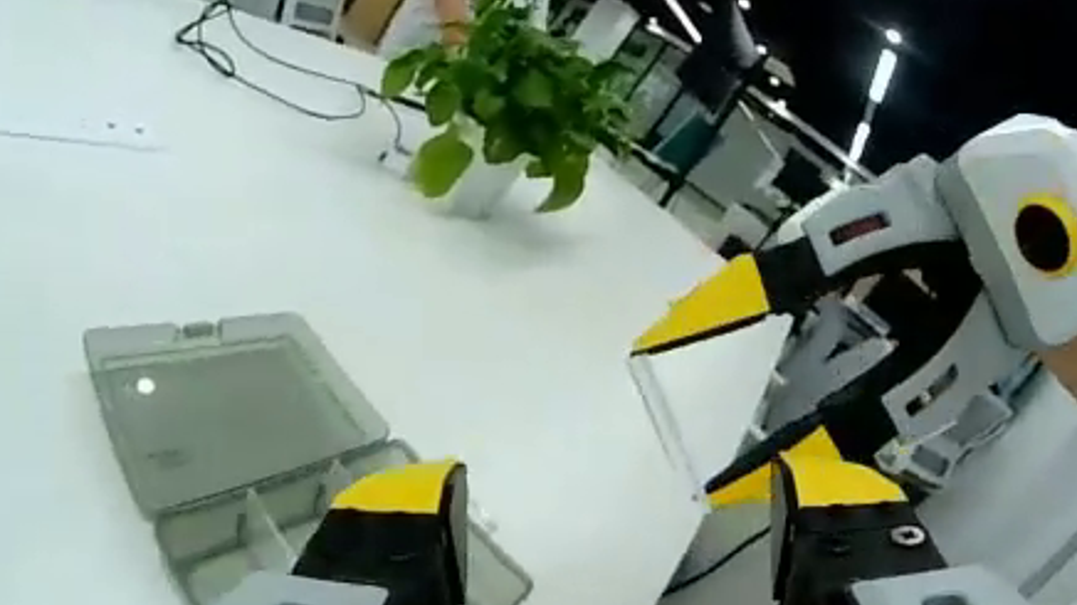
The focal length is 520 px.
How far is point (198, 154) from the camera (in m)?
0.389
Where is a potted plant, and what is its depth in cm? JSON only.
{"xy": [517, 102], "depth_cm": 62.8}
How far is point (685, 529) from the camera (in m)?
0.408
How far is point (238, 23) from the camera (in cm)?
72.6
